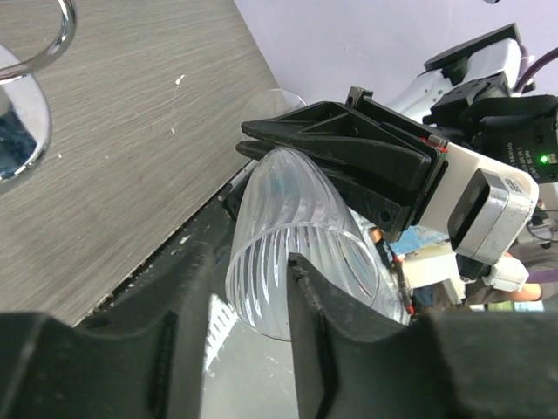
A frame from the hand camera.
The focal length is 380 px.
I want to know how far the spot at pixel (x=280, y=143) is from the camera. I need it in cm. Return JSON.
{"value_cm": 25.4}

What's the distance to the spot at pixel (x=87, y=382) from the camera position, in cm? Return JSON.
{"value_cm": 4.1}

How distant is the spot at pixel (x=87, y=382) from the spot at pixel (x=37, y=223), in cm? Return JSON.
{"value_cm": 32.0}

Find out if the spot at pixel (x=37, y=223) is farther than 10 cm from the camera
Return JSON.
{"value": true}

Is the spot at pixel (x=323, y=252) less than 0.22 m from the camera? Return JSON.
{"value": true}

